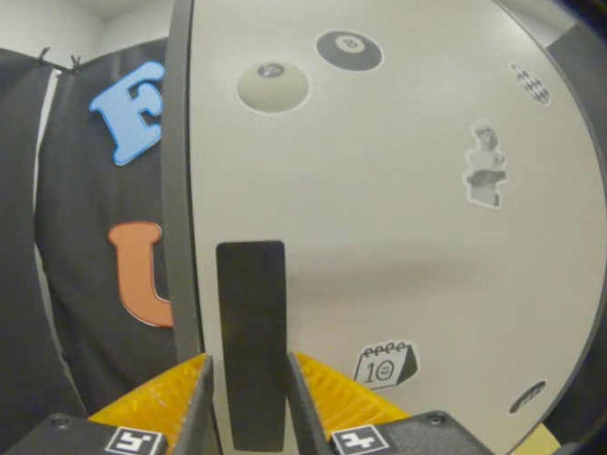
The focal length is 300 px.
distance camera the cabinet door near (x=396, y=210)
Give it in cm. 17.2cm.
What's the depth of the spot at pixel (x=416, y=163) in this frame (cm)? 17.6cm.
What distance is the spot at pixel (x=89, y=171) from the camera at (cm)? 68.0cm.
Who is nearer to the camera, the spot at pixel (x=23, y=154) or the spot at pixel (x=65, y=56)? The spot at pixel (x=23, y=154).
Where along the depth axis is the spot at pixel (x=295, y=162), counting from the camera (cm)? 17.1cm.
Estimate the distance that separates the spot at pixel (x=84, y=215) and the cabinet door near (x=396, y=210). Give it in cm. 81.6cm.
